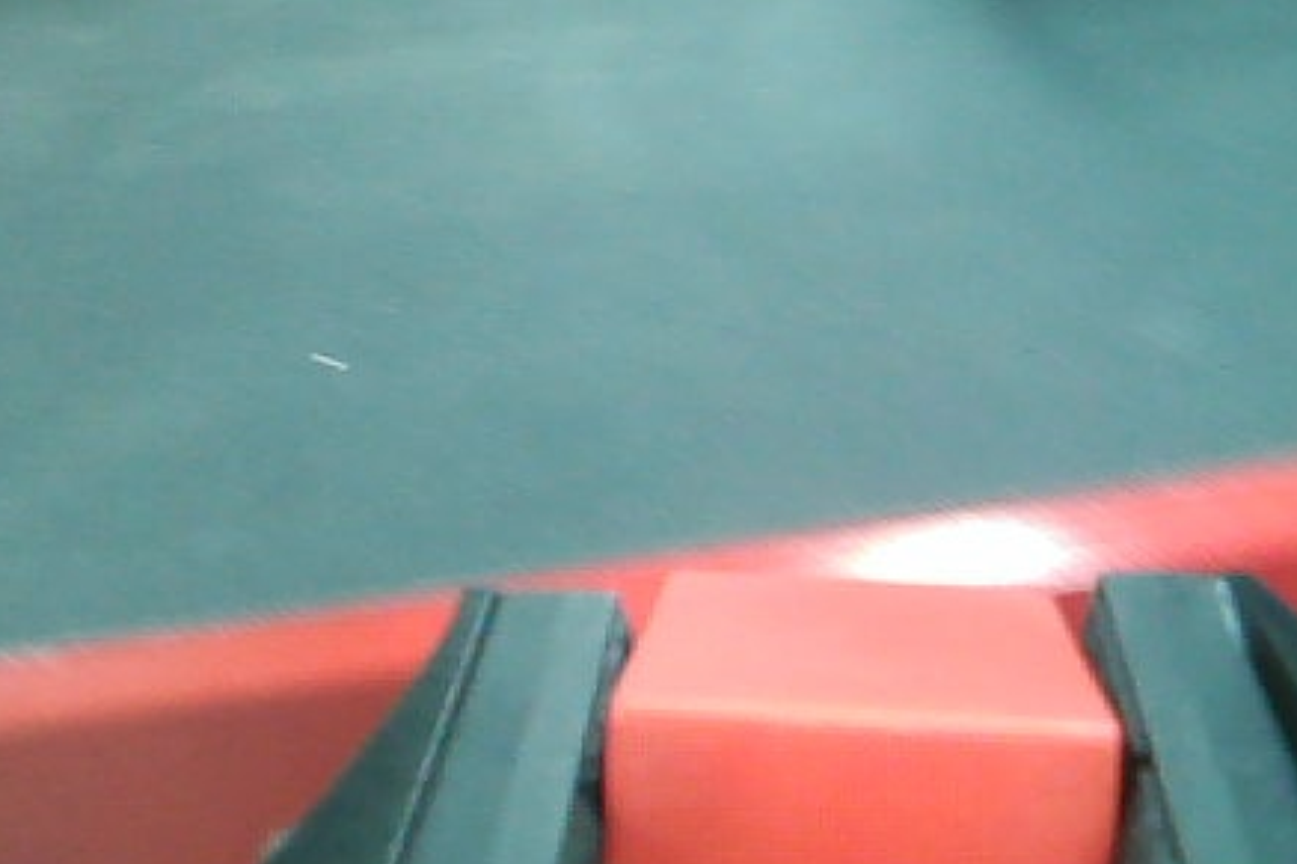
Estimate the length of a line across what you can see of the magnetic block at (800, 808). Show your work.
True size ≈ 3.2 cm
Edges: (606, 807), (1116, 812)
Size in the image = √((1116 - 606)² + (812 - 807)²) = 510 px
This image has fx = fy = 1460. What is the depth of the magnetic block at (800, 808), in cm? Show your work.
Distance from the camera = focal length × true size / size in the image = 1460 × 3.2 / 510 = 9.2 cm
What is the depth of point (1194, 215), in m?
0.74
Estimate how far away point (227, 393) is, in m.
0.63
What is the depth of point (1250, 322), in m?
0.66
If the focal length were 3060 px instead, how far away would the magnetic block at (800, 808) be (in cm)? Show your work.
Distance from the camera = focal length × true size / size in the image = 3060 × 3.2 / 510 = 19.2 cm
